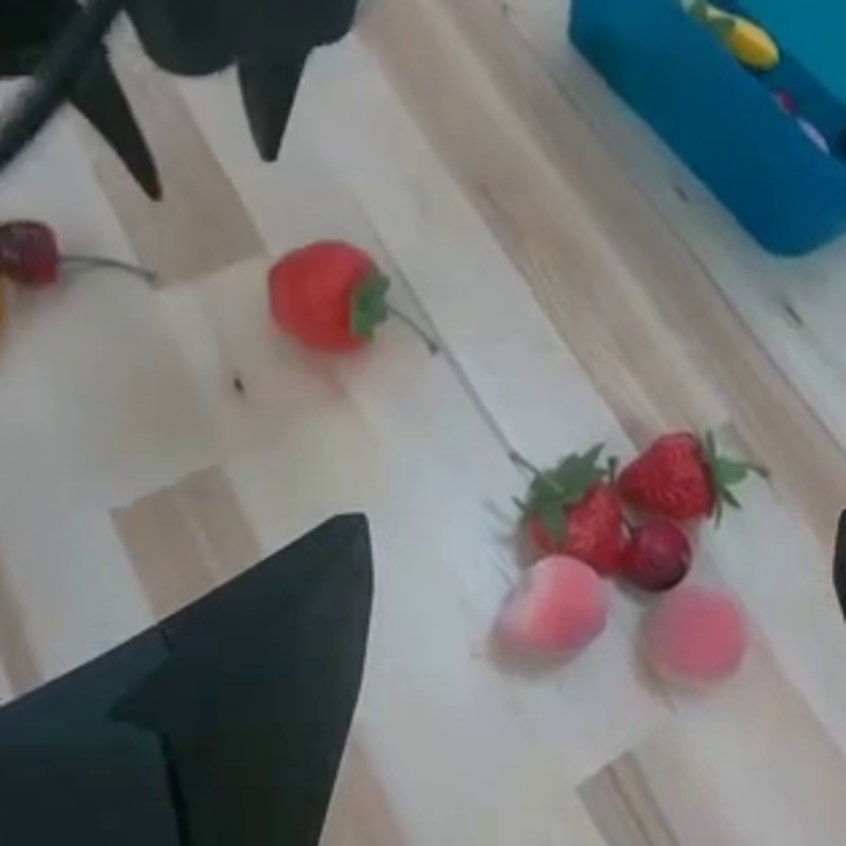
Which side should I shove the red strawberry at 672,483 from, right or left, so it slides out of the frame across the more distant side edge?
right
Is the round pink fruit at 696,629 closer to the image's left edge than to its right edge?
no
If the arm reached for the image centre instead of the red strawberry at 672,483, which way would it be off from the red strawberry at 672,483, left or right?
left
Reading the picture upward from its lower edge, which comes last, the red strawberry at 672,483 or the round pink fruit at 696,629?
the red strawberry
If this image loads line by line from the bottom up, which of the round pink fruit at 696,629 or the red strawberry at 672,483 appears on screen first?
the round pink fruit
